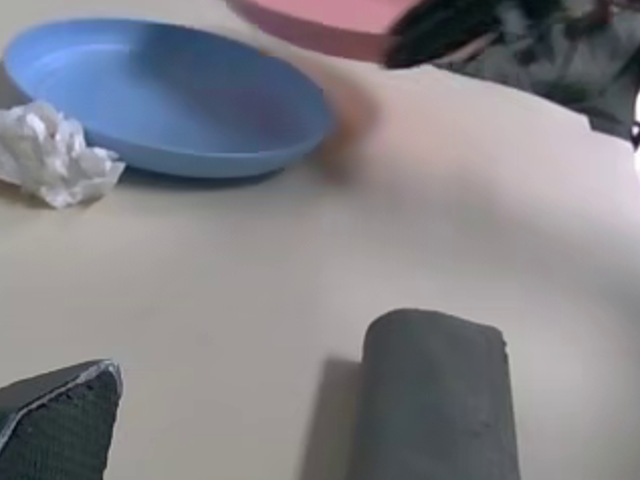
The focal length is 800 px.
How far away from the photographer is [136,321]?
321mm

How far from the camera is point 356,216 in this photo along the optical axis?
1.450 feet

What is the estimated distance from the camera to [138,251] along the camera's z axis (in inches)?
14.40

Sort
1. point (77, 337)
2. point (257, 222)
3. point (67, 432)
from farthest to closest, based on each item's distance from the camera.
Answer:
point (257, 222) > point (77, 337) > point (67, 432)

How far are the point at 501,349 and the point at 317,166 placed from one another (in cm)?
21.0

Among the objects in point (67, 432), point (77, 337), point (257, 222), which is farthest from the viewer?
point (257, 222)

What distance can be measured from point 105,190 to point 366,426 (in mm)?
197

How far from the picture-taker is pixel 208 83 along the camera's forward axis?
0.544 m

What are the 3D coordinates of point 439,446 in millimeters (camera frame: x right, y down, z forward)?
(38, 66, 249)

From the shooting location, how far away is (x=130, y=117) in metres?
0.469

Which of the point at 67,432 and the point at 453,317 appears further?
the point at 453,317

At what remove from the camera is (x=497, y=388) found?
0.285 meters

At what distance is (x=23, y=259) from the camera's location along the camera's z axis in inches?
13.38

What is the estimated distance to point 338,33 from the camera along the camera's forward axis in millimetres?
464

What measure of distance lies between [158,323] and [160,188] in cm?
11.3

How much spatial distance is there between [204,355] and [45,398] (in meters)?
0.235

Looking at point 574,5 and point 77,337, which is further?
point 574,5

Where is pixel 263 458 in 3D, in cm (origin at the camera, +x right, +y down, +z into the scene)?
(-2.0, 7.7, 27.3)

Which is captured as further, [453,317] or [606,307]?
[606,307]

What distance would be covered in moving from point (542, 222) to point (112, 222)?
0.863 ft

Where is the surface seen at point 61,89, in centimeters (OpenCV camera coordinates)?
(-15.0, -8.6, 47.3)

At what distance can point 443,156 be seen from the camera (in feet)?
1.785

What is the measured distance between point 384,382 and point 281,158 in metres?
0.188
